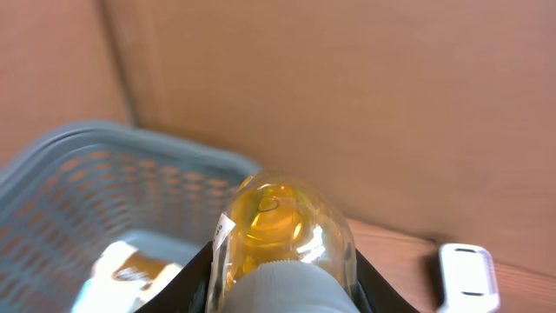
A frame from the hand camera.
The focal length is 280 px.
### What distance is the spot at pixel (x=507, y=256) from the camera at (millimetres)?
The distance from the camera to the spot at pixel (x=507, y=256) is 635 mm.

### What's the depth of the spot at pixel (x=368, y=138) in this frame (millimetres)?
The image puts the spot at pixel (x=368, y=138) at a depth of 511 mm.

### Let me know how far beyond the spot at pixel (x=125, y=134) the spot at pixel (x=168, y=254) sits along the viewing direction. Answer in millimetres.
The extra depth of the spot at pixel (x=168, y=254) over the spot at pixel (x=125, y=134) is 145 mm.

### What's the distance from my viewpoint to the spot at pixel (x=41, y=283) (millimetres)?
Relative to the camera, the spot at pixel (x=41, y=283) sits at a depth of 365 mm.

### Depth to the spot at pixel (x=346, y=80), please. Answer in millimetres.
Seen from the camera, the spot at pixel (x=346, y=80) lies at a depth of 447 mm.

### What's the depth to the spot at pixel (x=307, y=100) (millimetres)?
In camera coordinates, the spot at pixel (x=307, y=100) has a depth of 494 mm.

